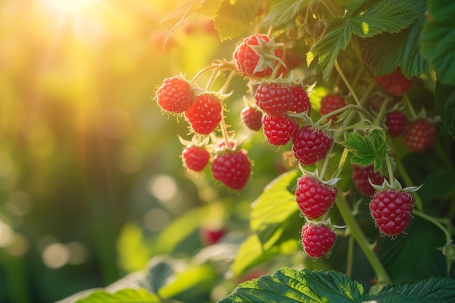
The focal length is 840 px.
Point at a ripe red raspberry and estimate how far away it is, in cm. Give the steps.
Pixel: (392, 211)
Edge pixels: (390, 235), (393, 190)
Apparent size = √((393 - 390)² + (235 - 190)²) = 45 px
Physical size ≈ 2.1 cm
Distance from the camera = focal length × physical size / apparent size = 840 × 2.1 / 45 = 39.2 cm
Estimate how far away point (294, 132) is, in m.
0.393
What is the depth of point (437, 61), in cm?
32.8
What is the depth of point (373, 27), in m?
0.383
